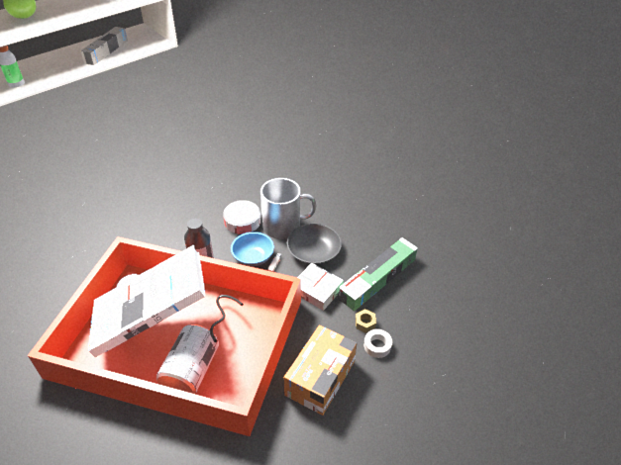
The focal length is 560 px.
Operator: I'd like the distance from the camera to the box at (376,274).
Robot: 1.163m
Operator: I'd like the distance from the camera to the bowl at (252,248).
Robot: 1.260m
Operator: I'd like the distance from the camera to the can at (242,217).
Robot: 1.288m
Operator: I'd like the distance from the camera to the point at (505,363).
Robot: 1.061m
Operator: I'd like the distance from the camera to the point at (156,345).
Robot: 1.080m
Operator: I'd like the distance from the camera to the point at (64,320).
Robot: 1.043m
Operator: The point at (78,324) closer than 3m to the lens?
Robot: yes
Operator: Can you tell how far the point at (149,169) is from the camera?
Robot: 1.460m
